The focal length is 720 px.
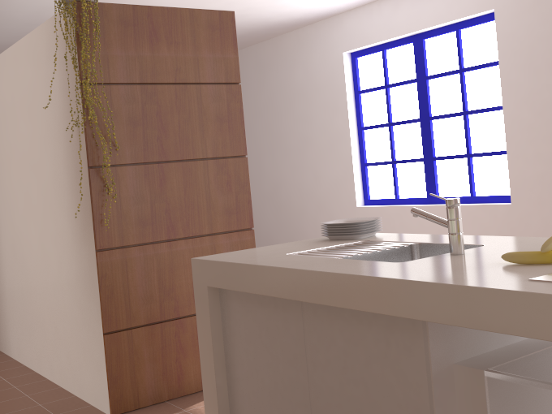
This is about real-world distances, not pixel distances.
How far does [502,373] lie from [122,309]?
2175 mm

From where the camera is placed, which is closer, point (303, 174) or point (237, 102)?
point (237, 102)

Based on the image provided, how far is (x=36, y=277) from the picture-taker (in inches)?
170

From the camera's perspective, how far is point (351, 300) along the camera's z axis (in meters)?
2.01

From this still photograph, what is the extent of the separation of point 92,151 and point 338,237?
4.29 ft

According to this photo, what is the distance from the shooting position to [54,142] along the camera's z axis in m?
3.83

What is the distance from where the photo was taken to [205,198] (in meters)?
3.80

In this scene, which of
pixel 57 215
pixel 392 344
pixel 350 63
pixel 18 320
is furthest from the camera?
pixel 350 63

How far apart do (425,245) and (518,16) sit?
121 inches

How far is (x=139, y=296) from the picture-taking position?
358 cm

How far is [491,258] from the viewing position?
6.74 ft

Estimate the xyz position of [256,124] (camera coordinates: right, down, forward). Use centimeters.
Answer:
(-22, -91, 790)

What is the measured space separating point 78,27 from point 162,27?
17.6 inches

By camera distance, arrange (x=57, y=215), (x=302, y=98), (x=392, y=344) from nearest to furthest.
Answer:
(x=392, y=344) < (x=57, y=215) < (x=302, y=98)

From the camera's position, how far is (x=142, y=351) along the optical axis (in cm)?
359

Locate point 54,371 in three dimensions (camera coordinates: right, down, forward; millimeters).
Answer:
(-1269, 941, 4192)

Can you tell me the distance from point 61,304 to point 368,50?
372cm

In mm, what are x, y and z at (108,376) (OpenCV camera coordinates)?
(-801, 808, 3493)

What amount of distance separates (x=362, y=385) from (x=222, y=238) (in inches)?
74.1

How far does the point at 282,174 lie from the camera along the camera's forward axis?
759 cm

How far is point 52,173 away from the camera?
12.8 ft

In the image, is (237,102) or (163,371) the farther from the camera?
(237,102)

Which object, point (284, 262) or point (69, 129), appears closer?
point (284, 262)
